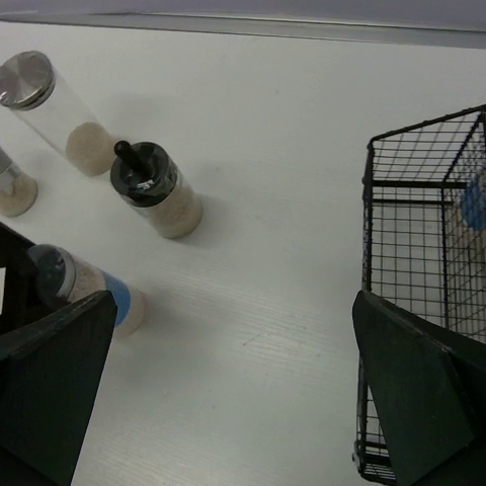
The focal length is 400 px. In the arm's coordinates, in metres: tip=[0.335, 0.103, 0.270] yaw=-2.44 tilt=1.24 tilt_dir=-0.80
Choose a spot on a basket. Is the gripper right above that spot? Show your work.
Basket: at (479, 289)
Where the gripper would land: (292, 359)
Gap right in the picture ≈ 0.182 m
Gap up in the picture ≈ 0.060 m
Picture right, in the arm's axes = (cos(yaw), sin(yaw)) = (cos(-2.44), sin(-2.44)) = (-0.764, -0.645)
Picture up, in the arm's axes = (-sin(yaw), cos(yaw)) = (0.645, -0.764)
Move = gap right × picture right + gap up × picture up = 0.182 × (-0.764, -0.645) + 0.060 × (0.645, -0.764) = (-0.100, -0.163) m
Target = tip + move = (0.335, 0.103) + (-0.100, -0.163) = (0.235, -0.060) m
Length of the move = √((-0.100)² + (-0.163)²) = 0.191 m
Lined up (within 0.02 m)? 0.191 ≥ 0.02, so no
